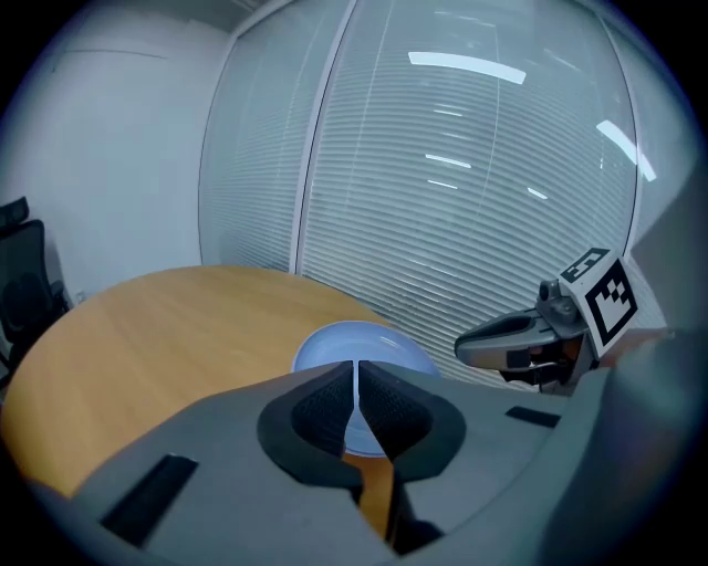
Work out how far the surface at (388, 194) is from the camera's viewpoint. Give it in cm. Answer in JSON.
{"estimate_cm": 48.2}
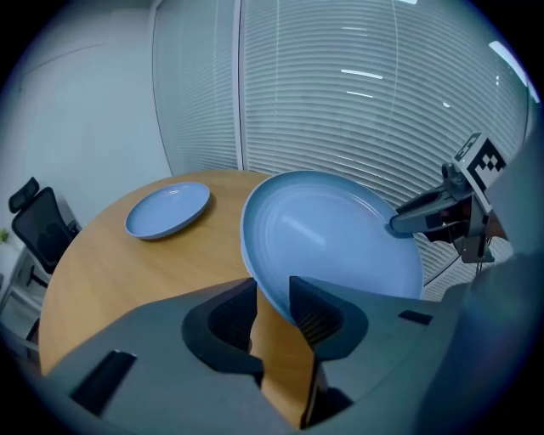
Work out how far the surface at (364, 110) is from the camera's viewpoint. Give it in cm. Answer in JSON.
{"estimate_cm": 28.1}
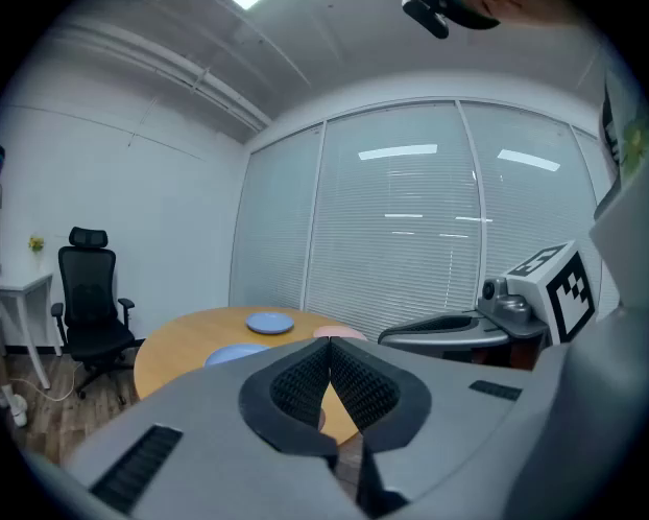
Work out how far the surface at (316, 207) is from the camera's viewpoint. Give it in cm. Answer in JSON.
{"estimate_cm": 130.9}
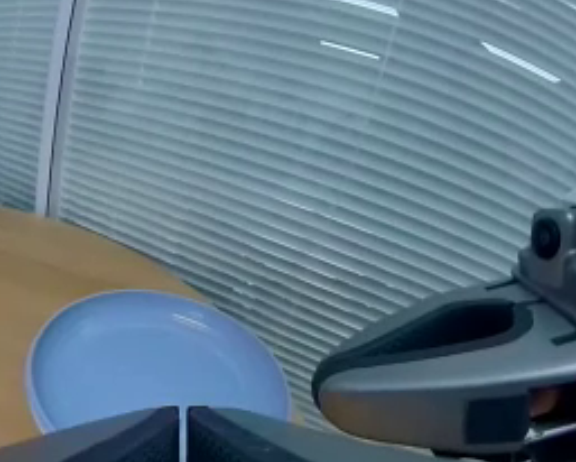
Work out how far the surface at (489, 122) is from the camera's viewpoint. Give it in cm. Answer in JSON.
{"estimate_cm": 53.8}
